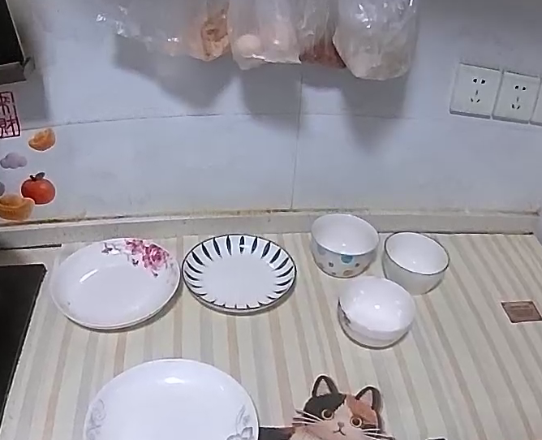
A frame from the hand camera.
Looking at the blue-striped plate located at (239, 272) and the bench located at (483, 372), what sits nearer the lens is the bench.
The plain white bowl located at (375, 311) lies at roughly 713 millimetres from the camera.
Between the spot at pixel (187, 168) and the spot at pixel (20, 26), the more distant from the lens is the spot at pixel (187, 168).
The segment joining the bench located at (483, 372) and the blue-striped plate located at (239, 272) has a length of 414 millimetres.
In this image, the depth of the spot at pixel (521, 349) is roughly 705 millimetres.
